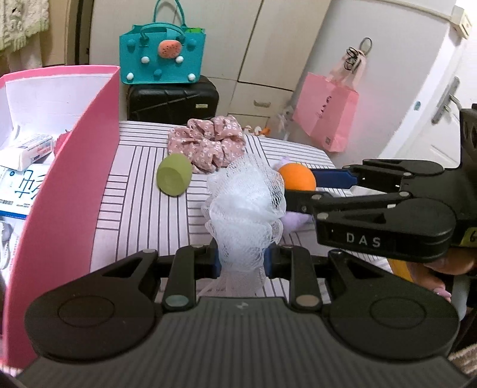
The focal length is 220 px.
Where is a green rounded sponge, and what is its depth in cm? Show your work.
Location: (174, 170)
Edge pixels: (174, 153), (174, 196)
Apparent size = 196 − 153 = 43 px
Physical size ≈ 4.6 cm
Distance from the camera = focal length × physical size ÷ apparent size = 220 × 4.6 ÷ 43 = 23.5 cm
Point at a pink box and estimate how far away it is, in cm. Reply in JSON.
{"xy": [77, 98], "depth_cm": 21.0}
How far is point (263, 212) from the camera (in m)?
0.131
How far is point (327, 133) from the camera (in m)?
0.816
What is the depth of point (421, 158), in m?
0.704
